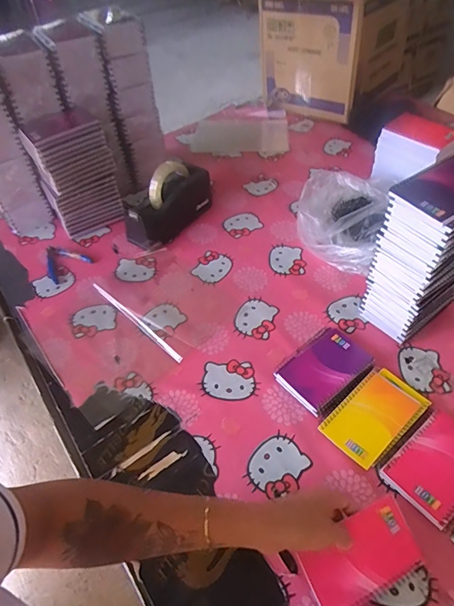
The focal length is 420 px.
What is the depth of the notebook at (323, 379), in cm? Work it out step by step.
Edges: (295, 399), (352, 341)
Actual span ≈ 12.5 cm
Span in pixels = √((352 − 295)² + (399 − 341)²) = 81 px
Distance from the camera = focal length × actual span / span in pixels = 420 × 12.5 / 81 = 64.8 cm
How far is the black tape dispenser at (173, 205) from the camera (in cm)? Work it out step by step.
Edges: (130, 242), (204, 168)
Actual span ≈ 21.7 cm
Span in pixels = √((204 − 130)² + (242 − 168)²) = 105 px
Distance from the camera = focal length × actual span / span in pixels = 420 × 21.7 / 105 = 86.8 cm
